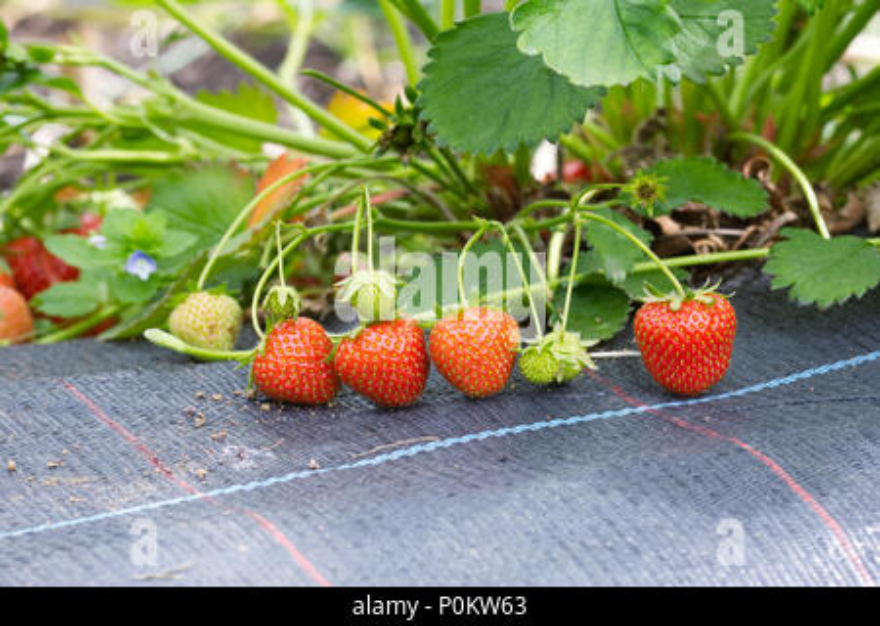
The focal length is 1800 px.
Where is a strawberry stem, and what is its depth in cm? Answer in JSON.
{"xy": [253, 206], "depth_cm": 66.9}
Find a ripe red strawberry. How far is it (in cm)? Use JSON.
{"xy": [687, 341], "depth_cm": 59.1}
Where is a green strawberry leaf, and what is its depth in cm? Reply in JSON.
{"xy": [495, 90], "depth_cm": 63.1}
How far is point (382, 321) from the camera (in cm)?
59.1
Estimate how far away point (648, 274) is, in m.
0.653
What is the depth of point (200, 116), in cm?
76.5
